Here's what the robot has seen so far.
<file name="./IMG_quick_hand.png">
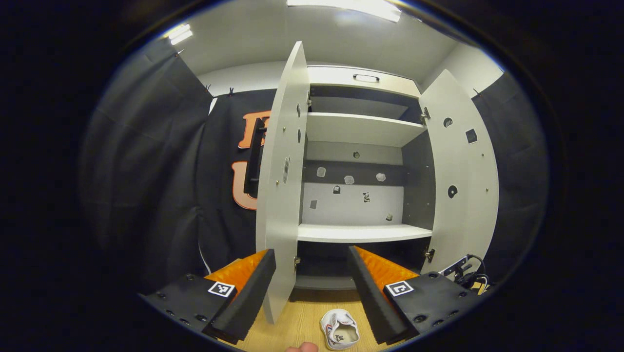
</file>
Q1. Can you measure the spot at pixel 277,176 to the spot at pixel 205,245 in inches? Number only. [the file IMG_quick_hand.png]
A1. 41.5

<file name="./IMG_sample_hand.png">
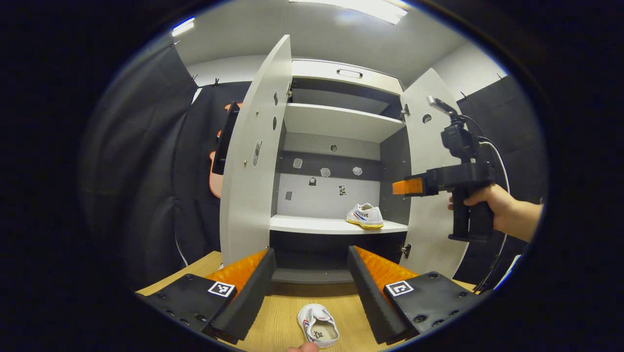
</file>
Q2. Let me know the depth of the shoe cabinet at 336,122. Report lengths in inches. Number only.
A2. 25.2

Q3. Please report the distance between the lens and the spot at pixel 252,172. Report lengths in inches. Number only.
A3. 10.4

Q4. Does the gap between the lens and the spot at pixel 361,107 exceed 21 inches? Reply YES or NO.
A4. YES

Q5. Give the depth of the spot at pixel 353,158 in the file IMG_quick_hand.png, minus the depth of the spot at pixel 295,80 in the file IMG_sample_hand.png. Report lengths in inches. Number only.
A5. 7.5

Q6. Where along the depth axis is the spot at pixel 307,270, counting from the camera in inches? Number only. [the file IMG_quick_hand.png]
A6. 20.3

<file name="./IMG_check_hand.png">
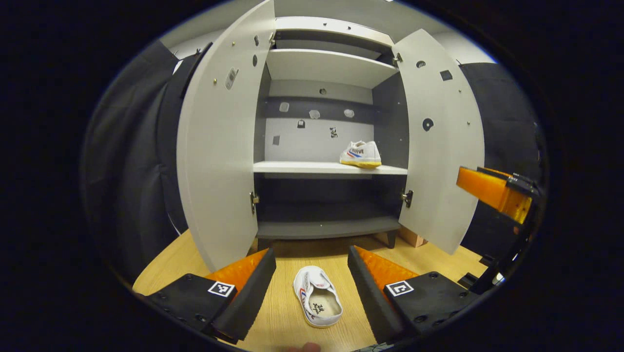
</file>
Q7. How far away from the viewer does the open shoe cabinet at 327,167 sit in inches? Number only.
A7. 16.5

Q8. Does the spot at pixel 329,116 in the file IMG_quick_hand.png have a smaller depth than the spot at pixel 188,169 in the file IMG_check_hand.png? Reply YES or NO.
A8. NO

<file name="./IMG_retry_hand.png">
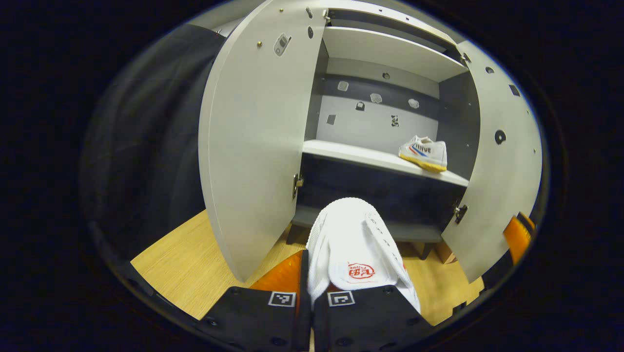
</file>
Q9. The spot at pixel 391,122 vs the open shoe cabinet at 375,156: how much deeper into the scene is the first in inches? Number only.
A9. 7.1

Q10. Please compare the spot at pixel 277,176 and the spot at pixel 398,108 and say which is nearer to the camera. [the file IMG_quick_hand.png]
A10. spot at pixel 277,176

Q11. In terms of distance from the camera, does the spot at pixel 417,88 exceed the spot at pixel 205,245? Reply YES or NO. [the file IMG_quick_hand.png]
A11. NO

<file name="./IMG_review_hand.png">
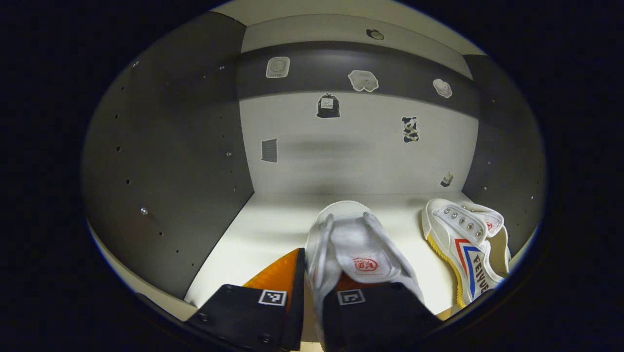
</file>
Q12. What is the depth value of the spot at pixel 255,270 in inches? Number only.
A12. 6.0

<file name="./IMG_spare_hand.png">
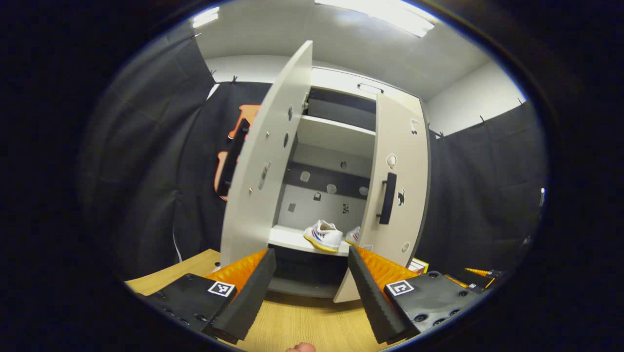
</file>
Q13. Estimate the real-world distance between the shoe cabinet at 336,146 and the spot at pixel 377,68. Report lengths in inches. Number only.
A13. 76.4

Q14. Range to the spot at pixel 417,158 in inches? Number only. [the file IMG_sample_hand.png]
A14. 17.9

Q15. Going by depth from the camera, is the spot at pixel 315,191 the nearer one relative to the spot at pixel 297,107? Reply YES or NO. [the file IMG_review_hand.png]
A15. NO

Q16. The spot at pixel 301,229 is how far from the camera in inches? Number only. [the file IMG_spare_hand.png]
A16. 28.5

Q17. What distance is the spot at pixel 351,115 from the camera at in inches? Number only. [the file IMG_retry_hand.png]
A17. 22.7

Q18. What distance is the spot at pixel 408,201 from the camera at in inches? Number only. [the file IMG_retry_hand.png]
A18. 22.3

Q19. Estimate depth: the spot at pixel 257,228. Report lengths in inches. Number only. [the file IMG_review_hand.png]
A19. 9.0

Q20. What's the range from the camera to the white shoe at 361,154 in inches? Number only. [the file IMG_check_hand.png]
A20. 16.8

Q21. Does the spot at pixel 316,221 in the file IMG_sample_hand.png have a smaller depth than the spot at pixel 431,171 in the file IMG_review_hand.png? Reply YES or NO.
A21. NO

